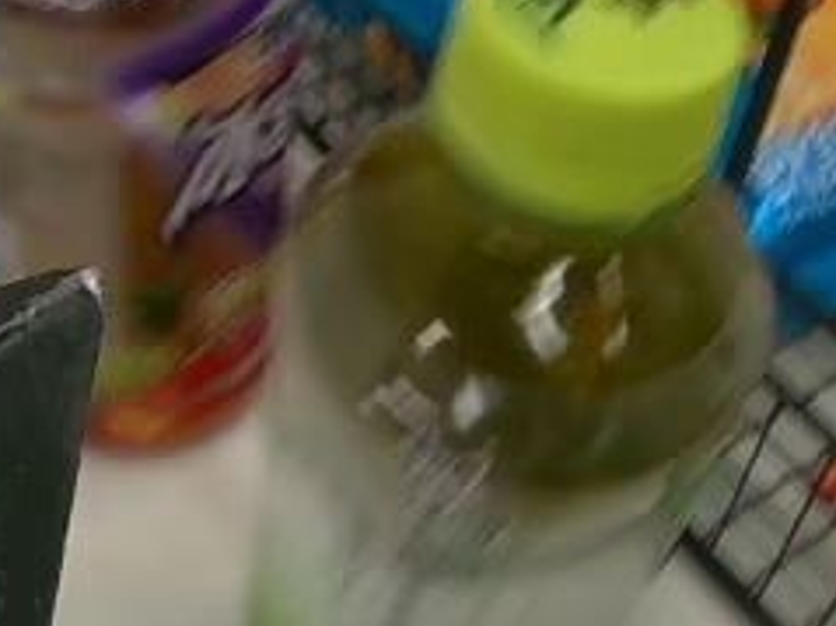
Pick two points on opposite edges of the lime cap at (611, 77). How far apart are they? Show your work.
Physical size ≈ 2.9 cm
Endpoints: (452, 26), (725, 114)
Size in the image = √((725 − 452)² + (114 − 26)²) = 287 px
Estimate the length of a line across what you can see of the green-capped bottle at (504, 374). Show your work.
Physical size ≈ 5.4 cm
Endpoints: (289, 272), (703, 469)
Size in the image = √((703 − 289)² + (469 − 272)²) = 458 px
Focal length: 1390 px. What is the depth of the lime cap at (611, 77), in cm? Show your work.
Distance = focal length × physical size ÷ size in the image = 1390 × 2.9 ÷ 287 = 14.0 cm
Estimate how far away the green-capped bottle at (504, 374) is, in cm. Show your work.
Distance = focal length × physical size ÷ size in the image = 1390 × 5.4 ÷ 458 = 16.4 cm
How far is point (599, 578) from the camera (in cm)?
17.1
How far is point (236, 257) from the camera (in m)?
0.243
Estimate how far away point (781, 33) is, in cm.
19.7
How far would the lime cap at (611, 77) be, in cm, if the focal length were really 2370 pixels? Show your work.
Distance = focal length × physical size ÷ size in the image = 2370 × 2.9 ÷ 287 = 23.9 cm
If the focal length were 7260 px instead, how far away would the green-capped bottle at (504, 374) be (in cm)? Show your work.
Distance = focal length × physical size ÷ size in the image = 7260 × 5.4 ÷ 458 = 85.6 cm
